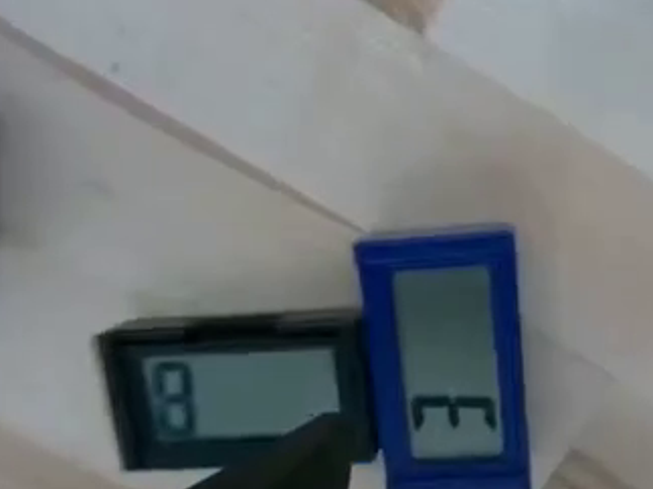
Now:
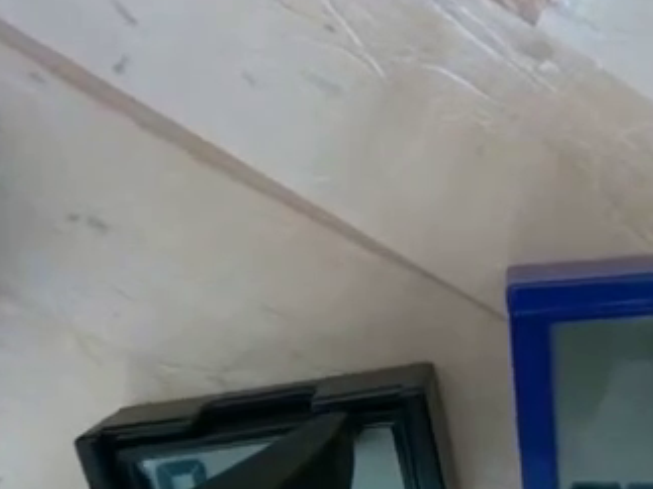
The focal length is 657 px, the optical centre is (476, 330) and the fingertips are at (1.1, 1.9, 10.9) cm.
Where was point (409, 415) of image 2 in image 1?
[345, 342]
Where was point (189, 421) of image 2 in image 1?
[180, 332]
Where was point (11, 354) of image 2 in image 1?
[35, 287]
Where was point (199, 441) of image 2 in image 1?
[186, 347]
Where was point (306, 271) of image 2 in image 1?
[256, 221]
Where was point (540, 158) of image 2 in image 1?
[429, 134]
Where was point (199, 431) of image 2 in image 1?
[187, 339]
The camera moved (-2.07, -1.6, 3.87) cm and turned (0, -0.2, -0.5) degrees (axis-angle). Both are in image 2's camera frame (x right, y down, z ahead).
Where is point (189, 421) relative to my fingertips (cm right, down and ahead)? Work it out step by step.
Match in image 1: (180, 332)
Lens distortion: small
Corrected for the turn = (180, 332) rotated by (0, 0.2, 0.5) degrees = (183, 329)
Shift in y = 329 - 421 = -92 px
Pixels from centre = 329 - 330 = -1 px
Depth = (focal length · move down - pixels from centre · move ahead) / shift = (657 · (-1.6) - (-1) · 3.87) / (-92) = (-1051.2 - (-3.87)) / (-92) = -1047.33 / (-92) = 11.4 cm
Right of the camera = (x - centre x) · depth / focal length = (189 - 476) · 11.4 / 657 = -5.0 cm
Down from the camera = (y - centre y) · depth / focal length = (421 - 330) · 11.4 / 657 = 1.6 cm
From the fingertips = (right, down, depth) - fingertips = (-5.0, 1.6, 11.4) - (1.1, 1.9, 10.9) = (-6.1, -0.3, 0.5) cm
Between the fingers? no
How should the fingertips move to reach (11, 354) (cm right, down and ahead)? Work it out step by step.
Match in image 1: (35, 287)
Lens distortion: small
Corrected for the turn = (35, 287) rotated by (0, 0.2, 0.5) degrees = (39, 283)
Shift in y = 283 - 354 = -71 px
Pixels from centre = 283 - 330 = -47 px
Depth = (focal length · move down - pixels from centre · move ahead) / shift = (657 · (-1.6) - (-47) · 3.87) / (-71) = (-1051.2 - (-181.89)) / (-71) = -869.31 / (-71) = 12.2 cm
Right of the camera = (x - centre x) · depth / focal length = (11 - 476) · 12.2 / 657 = -8.6 cm
Down from the camera = (y - centre y) · depth / focal length = (354 - 330) · 12.2 / 657 = 0.4 cm
From the fingertips = (right, down, depth) - fingertips = (-8.6, 0.4, 12.2) - (1.1, 1.9, 10.9) = (-9.7, -1.5, 1.3) cm
Between the fingers? no
